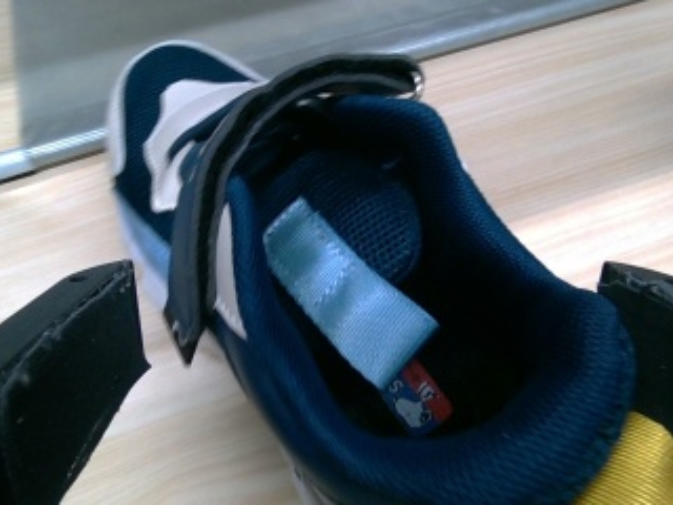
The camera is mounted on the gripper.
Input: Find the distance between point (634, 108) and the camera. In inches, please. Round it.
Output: 9 in or so.
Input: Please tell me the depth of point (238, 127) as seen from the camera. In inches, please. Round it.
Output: 4 in or so.
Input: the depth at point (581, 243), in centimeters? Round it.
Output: Roughly 20 cm from the viewpoint.
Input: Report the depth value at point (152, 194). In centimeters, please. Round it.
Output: Depth: 15 cm.
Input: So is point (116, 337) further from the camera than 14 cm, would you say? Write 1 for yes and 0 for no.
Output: 0
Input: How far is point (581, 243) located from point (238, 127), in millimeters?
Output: They're about 164 mm apart.
